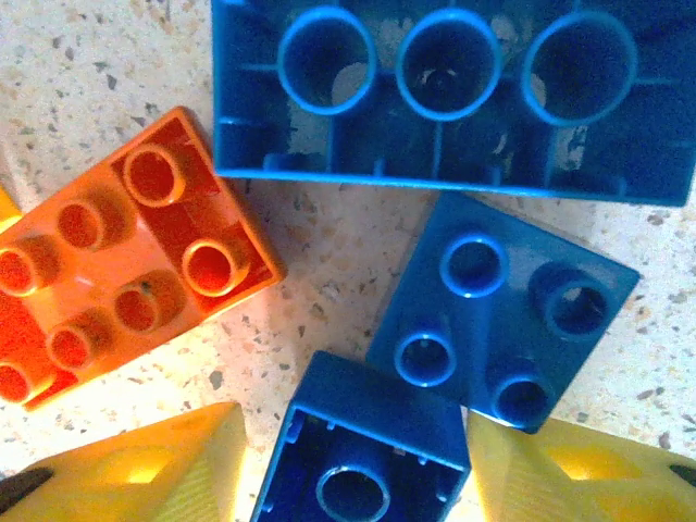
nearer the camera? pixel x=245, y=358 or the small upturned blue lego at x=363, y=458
the small upturned blue lego at x=363, y=458
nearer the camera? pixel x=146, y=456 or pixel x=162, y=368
pixel x=146, y=456
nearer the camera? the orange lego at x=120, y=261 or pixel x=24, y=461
the orange lego at x=120, y=261
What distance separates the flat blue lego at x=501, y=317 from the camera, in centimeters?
~6.8 centimetres
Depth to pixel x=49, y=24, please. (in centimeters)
~8.3 centimetres
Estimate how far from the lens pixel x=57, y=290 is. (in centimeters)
~7.5 centimetres
